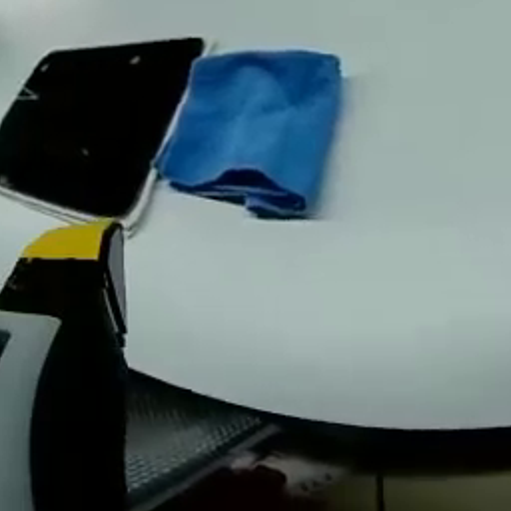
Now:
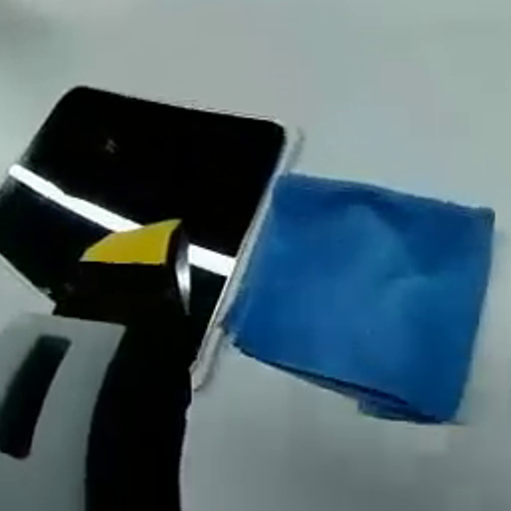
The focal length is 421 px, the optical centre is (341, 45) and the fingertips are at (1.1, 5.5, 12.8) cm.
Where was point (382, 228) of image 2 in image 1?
[263, 78]
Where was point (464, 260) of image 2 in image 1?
[318, 89]
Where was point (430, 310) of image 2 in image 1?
[295, 127]
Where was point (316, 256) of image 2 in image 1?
[220, 107]
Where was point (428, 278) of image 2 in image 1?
[295, 106]
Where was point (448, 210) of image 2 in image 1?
[306, 56]
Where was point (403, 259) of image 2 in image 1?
[279, 97]
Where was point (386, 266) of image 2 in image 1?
[265, 102]
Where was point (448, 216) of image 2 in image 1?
[306, 60]
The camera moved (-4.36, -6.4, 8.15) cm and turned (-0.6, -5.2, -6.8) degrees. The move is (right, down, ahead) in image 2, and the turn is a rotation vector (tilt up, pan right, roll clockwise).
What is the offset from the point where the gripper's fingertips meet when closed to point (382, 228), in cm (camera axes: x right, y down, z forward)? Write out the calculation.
Same point in image 1: (263, 78)
Lens distortion: too large to triangulate
Depth ≈ 16.1 cm
Right of the camera ≈ 1.7 cm
Down from the camera ≈ 7.6 cm
Offset = (right, down, depth) − fingertips = (1.7, 7.6, 16.1) − (1.1, 5.5, 12.8) = (0.6, 2.1, 3.3) cm
Would the fingertips close on that exact spot? no
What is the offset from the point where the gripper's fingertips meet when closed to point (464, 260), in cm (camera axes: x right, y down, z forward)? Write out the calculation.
Same point in image 1: (318, 89)
Lens distortion: too large to triangulate
Depth ≈ 14.9 cm
Right of the camera ≈ 4.9 cm
Down from the camera ≈ 8.7 cm
Offset = (right, down, depth) − fingertips = (4.9, 8.7, 14.9) − (1.1, 5.5, 12.8) = (3.8, 3.2, 2.1) cm
Would the fingertips close on that exact spot? no
